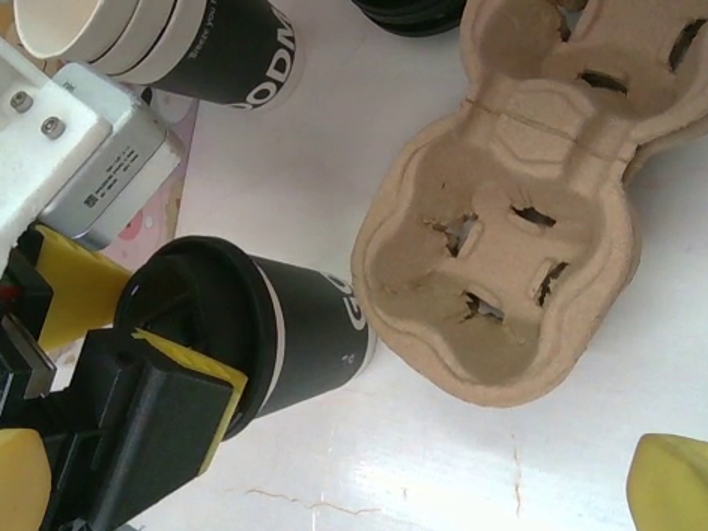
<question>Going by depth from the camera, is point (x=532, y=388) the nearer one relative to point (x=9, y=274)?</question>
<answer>No</answer>
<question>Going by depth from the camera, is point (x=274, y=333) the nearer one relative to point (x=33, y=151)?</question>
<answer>No</answer>
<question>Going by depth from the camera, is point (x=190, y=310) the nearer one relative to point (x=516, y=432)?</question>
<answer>Yes</answer>
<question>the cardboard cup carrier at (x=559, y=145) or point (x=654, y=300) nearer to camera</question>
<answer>The cardboard cup carrier at (x=559, y=145)</answer>
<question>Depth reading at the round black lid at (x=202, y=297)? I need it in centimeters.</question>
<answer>22.4 cm</answer>
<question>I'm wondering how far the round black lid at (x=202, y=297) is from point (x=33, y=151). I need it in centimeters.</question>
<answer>9.1 cm</answer>
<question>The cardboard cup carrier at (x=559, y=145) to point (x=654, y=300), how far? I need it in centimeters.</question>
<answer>8.6 cm</answer>
